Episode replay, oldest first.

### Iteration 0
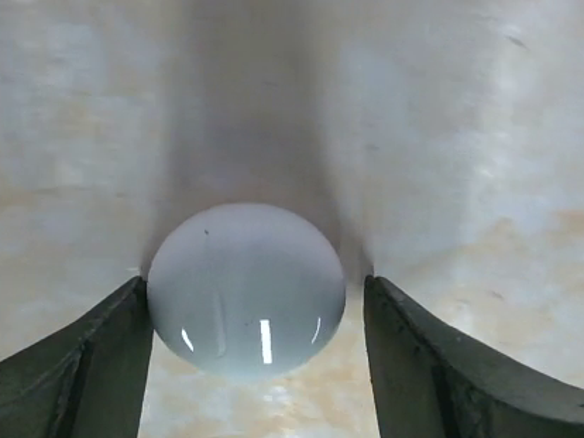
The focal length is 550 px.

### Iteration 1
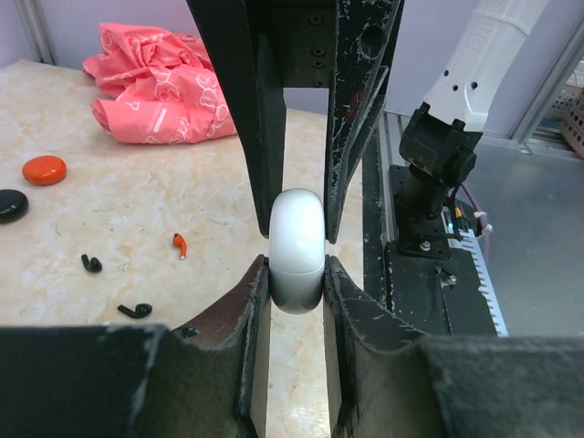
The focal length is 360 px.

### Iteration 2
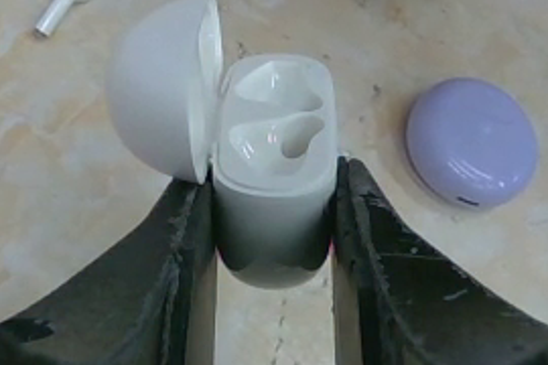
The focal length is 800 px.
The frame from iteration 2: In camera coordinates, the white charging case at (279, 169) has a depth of 12 cm.
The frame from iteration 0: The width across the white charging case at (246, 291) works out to 5 cm.
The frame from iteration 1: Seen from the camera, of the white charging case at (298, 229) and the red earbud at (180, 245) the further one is the red earbud.
